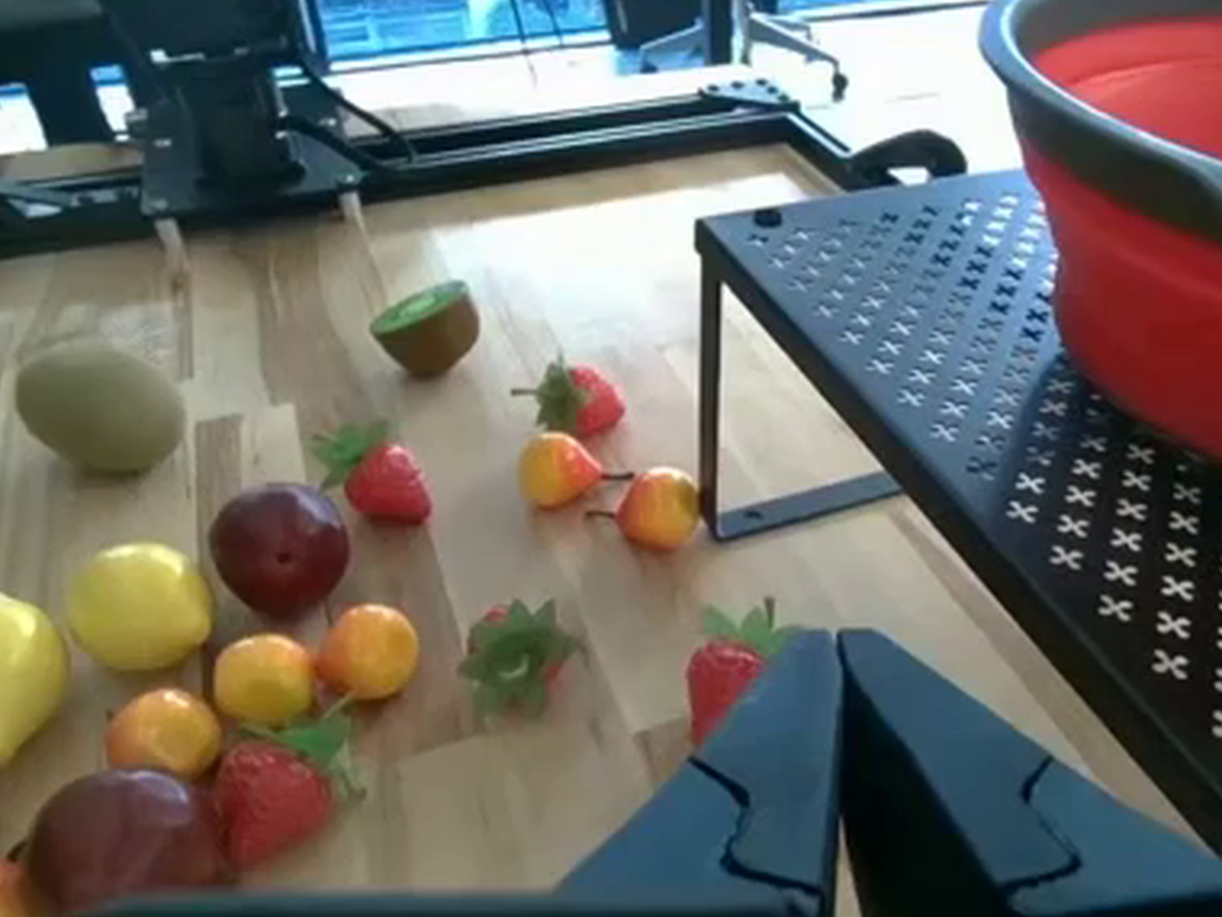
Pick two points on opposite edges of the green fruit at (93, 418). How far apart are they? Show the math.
Real size ≈ 5.0 cm
Edge pixels: (71, 463), (124, 356)
Size in the image = sqrt((124 - 71)^2 + (463 - 356)^2) = 119 px
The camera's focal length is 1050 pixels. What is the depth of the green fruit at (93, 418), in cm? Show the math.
Distance from the camera = focal length * real size / size in the image = 1050 * 5.0 / 119 = 44.1 cm
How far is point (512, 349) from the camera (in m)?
0.539
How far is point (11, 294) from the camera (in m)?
0.577
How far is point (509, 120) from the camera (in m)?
0.757
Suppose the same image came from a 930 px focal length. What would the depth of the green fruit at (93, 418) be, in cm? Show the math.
Distance from the camera = focal length * real size / size in the image = 930 * 5.0 / 119 = 39.1 cm
